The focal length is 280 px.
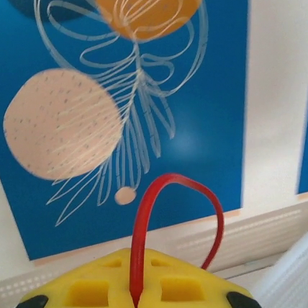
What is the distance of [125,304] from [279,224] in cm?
63.2

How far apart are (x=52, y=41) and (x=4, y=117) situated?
0.413 ft

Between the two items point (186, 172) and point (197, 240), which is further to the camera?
point (197, 240)

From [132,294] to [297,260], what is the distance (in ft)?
1.679

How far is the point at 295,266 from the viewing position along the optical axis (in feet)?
1.595

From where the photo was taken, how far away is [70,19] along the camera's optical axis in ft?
1.208

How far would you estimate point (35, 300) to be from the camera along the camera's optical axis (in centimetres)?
5.9

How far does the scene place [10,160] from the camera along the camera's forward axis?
41.0cm

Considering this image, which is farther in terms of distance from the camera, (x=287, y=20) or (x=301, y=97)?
(x=301, y=97)

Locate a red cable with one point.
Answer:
[172, 179]

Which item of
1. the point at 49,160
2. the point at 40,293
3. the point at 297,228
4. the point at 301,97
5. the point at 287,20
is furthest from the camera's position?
the point at 297,228

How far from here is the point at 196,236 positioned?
57.2cm

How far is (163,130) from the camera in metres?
0.466

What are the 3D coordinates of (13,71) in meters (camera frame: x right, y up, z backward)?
(-0.189, 0.112, -0.370)

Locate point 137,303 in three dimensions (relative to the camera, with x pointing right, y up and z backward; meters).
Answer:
(-0.004, -0.033, -0.061)

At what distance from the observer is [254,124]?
0.512m

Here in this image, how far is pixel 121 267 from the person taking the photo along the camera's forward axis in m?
0.078

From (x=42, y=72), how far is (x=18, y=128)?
0.291ft
